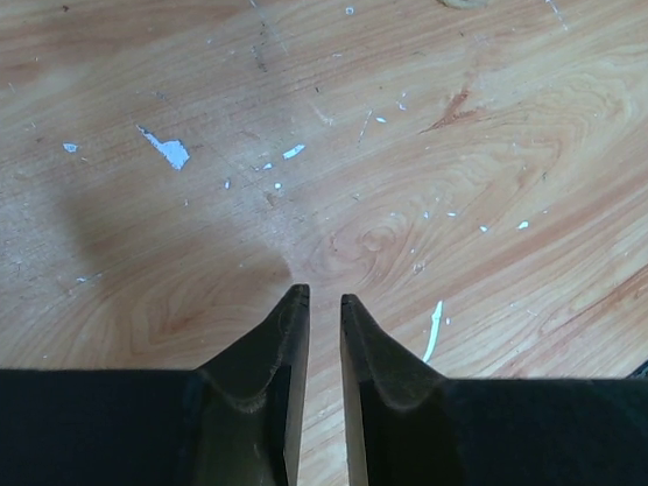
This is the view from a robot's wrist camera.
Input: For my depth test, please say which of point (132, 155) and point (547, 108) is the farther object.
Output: Point (547, 108)
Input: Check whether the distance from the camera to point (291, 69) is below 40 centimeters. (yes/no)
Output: Yes
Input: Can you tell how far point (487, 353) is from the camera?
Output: 22.8 centimeters
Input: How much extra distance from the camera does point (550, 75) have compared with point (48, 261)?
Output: 7.5 centimeters
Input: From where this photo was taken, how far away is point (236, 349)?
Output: 9.3 centimeters
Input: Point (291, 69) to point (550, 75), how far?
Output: 13.0 centimeters
